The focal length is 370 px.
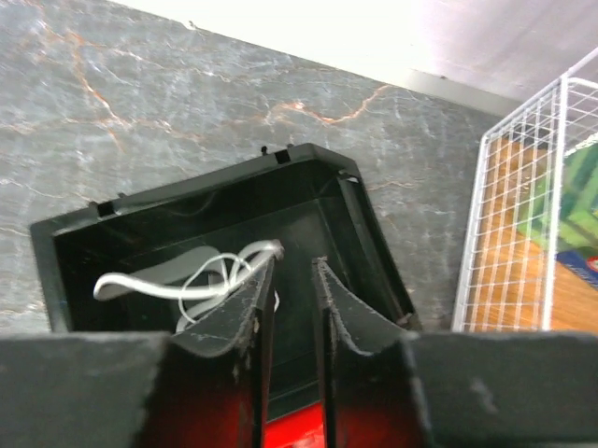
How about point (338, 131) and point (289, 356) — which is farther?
point (338, 131)

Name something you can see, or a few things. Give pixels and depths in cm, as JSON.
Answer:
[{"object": "black bin", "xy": [177, 191], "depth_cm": 17.9}]

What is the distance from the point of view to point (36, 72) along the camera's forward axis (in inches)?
10.47

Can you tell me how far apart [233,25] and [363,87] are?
0.117m

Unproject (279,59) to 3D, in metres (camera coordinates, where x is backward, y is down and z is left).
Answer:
(-0.291, -0.132, 0.014)

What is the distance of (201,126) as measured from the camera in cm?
27.0

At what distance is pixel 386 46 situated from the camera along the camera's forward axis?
11.88 inches

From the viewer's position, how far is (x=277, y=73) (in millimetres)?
288

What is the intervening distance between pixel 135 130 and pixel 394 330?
0.815ft

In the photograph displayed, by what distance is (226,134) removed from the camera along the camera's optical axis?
270 millimetres

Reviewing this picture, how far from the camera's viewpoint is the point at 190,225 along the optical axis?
0.721 feet

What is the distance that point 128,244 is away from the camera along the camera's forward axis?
20.9cm

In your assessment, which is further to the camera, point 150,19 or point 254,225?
point 150,19

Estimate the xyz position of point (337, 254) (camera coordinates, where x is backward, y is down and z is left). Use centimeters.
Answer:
(-25.5, 2.1, -2.8)

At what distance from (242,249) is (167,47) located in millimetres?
171

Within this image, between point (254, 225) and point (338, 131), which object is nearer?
point (254, 225)

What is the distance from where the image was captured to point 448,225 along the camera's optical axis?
27.3 centimetres

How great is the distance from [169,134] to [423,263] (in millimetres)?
207
